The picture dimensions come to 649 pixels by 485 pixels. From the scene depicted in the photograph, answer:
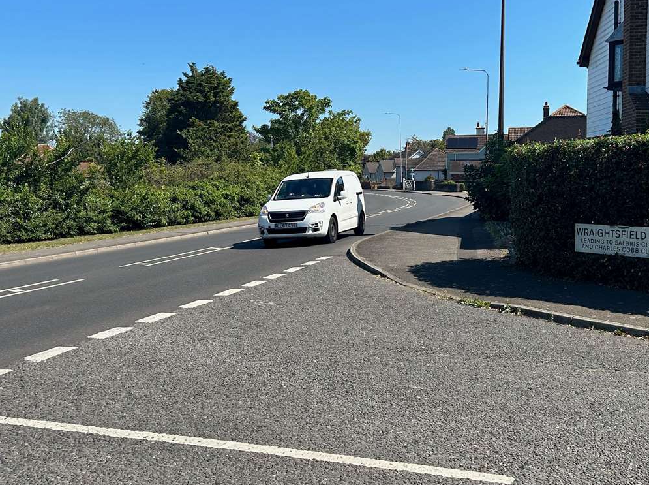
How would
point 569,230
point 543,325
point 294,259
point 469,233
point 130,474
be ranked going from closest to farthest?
1. point 130,474
2. point 543,325
3. point 569,230
4. point 294,259
5. point 469,233

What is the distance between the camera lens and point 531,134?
60210 millimetres

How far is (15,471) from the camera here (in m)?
4.03

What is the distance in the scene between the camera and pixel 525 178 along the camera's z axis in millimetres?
11446

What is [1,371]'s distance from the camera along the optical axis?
6.33m

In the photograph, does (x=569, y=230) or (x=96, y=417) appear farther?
(x=569, y=230)

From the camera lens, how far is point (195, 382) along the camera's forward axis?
5819 mm

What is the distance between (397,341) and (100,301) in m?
5.16

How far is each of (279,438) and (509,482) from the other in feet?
4.98

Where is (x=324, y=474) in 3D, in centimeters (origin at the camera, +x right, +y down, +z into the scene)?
(0, 133, 387)

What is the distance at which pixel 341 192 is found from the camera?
64.6 ft

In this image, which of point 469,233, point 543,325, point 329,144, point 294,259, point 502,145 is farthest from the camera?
point 329,144

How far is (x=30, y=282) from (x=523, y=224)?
9088 millimetres

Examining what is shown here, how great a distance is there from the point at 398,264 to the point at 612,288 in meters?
4.47

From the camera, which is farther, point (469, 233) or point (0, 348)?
point (469, 233)

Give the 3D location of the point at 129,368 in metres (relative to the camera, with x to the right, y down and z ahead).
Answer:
(-1.78, 1.16, 6.30)

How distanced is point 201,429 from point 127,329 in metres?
3.71

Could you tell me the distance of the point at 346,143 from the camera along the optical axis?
243 ft

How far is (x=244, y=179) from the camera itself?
36.3 meters

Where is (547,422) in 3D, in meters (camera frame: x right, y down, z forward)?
(1.56, 1.26, 4.67)

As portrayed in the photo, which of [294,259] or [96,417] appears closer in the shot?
[96,417]

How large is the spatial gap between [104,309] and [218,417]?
522 cm

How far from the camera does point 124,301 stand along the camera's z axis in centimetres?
1021
